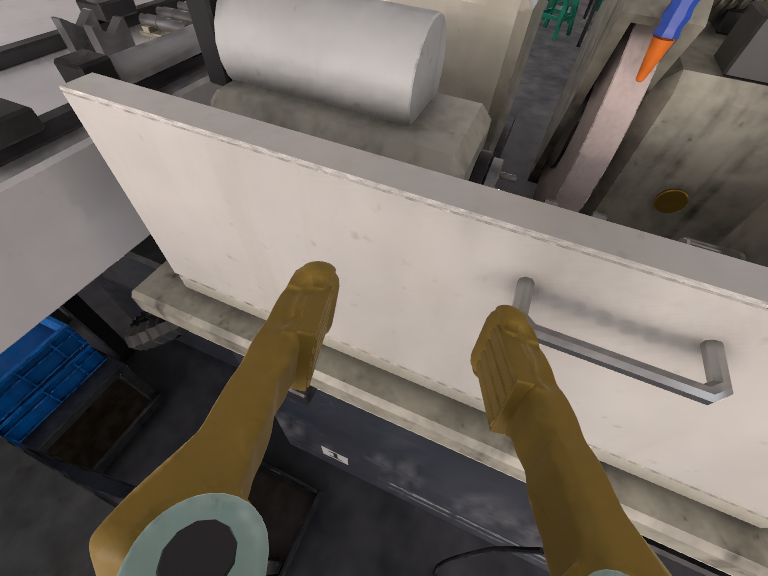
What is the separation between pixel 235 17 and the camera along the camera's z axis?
1.154ft

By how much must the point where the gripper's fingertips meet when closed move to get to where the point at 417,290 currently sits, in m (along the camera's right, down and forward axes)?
(0.020, -0.010, 0.172)

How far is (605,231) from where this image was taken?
0.735 ft

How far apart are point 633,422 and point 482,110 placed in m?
0.351

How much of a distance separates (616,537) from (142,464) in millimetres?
1518

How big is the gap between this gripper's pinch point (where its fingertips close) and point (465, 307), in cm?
17.4

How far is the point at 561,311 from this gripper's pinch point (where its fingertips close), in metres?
0.173

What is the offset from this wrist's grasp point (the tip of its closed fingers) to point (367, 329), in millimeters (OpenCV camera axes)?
(-27, 34, 257)

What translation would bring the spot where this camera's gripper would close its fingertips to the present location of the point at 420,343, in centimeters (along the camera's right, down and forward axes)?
(2.9, 4.6, 23.4)

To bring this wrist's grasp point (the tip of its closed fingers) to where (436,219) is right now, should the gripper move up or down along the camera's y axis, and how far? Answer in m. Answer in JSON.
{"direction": "up", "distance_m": 0.059}

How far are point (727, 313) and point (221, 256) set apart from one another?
43.8 cm

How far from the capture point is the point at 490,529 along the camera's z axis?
2.898ft

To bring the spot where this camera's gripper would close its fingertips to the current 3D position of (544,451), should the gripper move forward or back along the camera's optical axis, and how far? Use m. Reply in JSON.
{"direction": "back", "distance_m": 0.048}

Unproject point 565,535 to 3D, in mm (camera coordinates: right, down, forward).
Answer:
(37, 50, 71)

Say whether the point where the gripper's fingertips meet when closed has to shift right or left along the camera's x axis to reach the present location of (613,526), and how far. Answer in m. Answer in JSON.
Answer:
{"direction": "right", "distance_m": 0.035}

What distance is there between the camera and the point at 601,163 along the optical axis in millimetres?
435

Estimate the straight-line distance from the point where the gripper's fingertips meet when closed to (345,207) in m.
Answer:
0.158

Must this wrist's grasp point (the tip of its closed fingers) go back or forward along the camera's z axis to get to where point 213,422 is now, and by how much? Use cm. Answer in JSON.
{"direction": "back", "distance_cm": 6.7}

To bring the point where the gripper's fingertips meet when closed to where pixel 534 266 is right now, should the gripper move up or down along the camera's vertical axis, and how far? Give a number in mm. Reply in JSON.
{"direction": "up", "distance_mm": 26}

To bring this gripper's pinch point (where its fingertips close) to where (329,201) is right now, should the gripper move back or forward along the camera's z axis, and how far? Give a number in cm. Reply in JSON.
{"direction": "forward", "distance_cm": 13.7}
